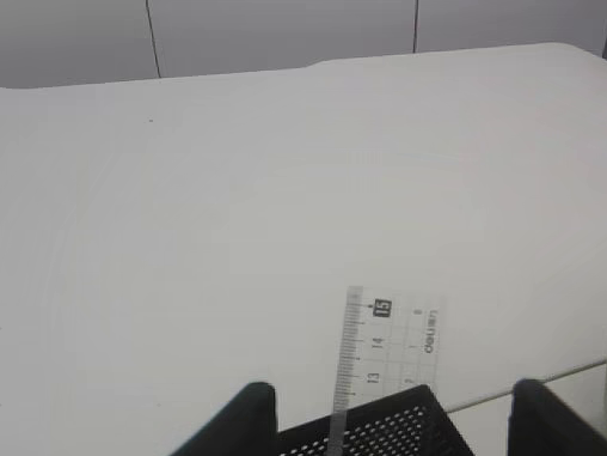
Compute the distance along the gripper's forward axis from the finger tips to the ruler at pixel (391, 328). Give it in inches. 1.9 in
